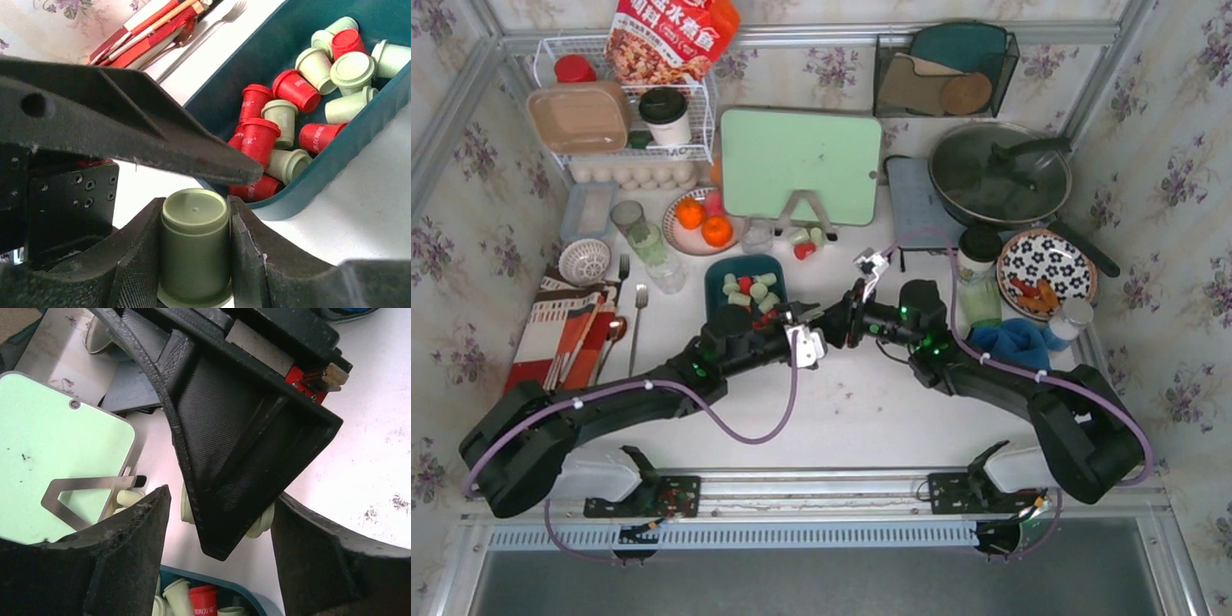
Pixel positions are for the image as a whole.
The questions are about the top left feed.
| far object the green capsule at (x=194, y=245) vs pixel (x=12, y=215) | Pixel (x=12, y=215) |
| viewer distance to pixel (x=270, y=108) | 33.3 cm |
